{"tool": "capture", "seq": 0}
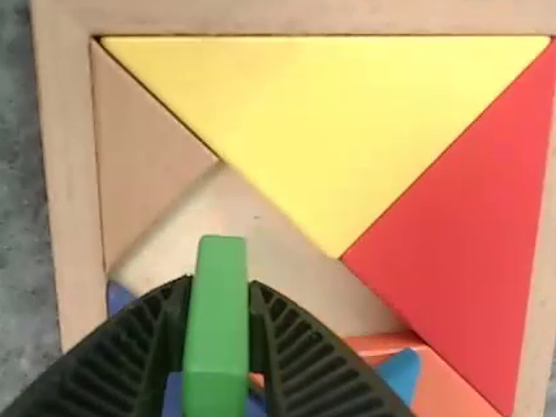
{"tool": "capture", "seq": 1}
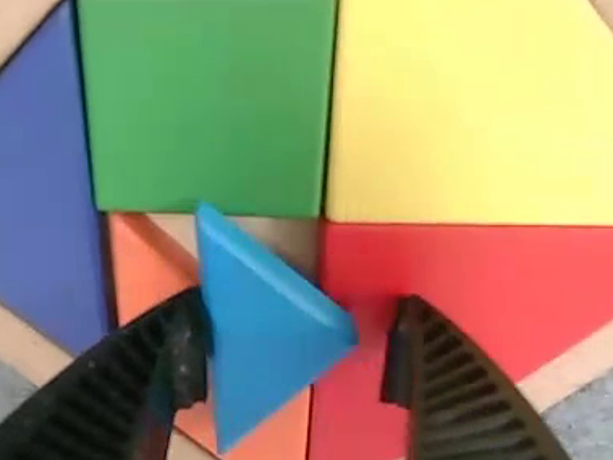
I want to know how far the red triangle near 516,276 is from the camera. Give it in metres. 0.125 metres.
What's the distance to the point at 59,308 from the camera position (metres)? 0.124 metres.
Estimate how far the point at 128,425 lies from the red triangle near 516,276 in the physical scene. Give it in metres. 0.068 metres.
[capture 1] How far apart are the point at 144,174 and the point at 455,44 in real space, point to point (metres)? 0.050 metres.
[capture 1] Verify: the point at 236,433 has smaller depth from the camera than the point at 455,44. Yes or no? No.
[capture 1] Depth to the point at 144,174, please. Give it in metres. 0.112 metres.
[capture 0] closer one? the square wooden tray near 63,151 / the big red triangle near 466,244 The square wooden tray.
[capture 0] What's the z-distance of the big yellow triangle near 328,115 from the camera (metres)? 0.125 metres.
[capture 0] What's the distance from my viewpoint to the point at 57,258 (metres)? 0.122 metres.
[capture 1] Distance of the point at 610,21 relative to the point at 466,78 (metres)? 0.021 metres.
